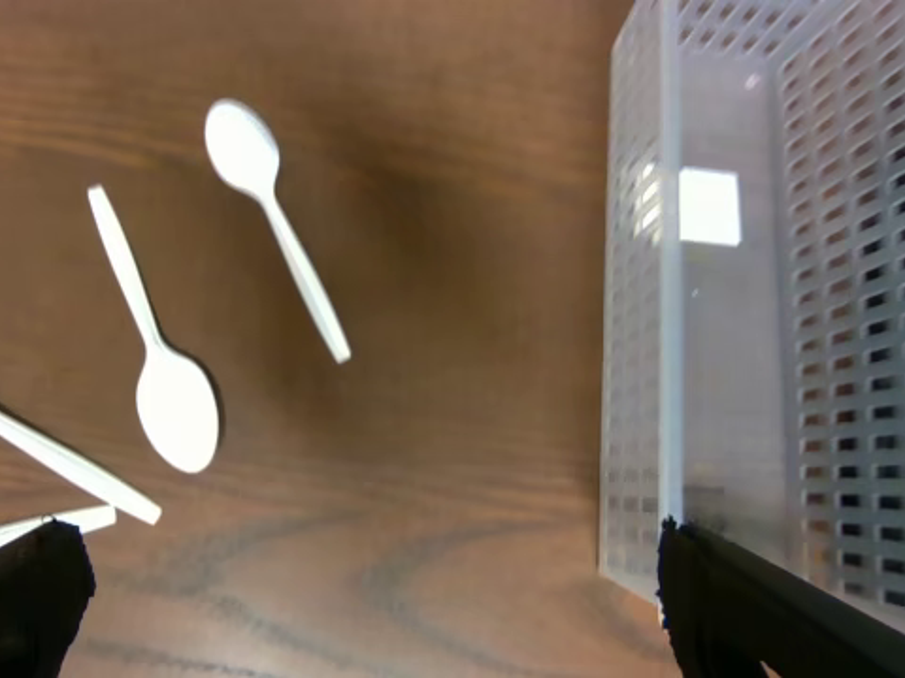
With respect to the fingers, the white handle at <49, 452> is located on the left.
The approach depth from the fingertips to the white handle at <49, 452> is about 0.180 m.
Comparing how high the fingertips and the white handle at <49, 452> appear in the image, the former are lower.
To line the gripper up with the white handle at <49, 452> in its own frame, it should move 0.161 m left and 0.114 m down.
